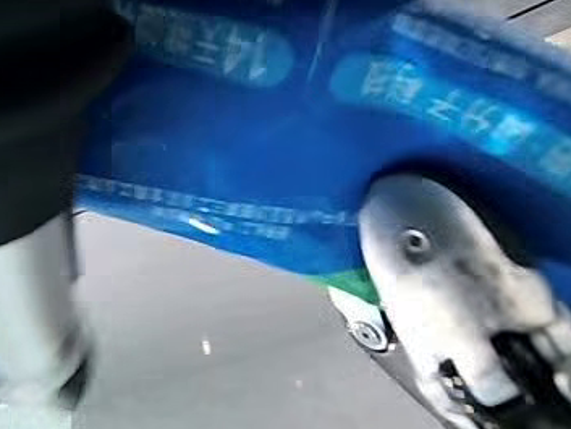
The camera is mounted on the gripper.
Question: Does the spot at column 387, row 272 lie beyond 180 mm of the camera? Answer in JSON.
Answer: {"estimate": false}

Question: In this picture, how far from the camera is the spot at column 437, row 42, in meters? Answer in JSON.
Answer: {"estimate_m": 0.11}

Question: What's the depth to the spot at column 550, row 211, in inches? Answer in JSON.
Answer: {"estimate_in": 5}

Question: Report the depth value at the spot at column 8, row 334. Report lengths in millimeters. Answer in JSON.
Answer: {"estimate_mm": 88}

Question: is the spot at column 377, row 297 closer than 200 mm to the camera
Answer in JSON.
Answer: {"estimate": true}

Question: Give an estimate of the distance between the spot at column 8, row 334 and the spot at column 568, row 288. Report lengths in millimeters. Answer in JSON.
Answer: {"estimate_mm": 116}

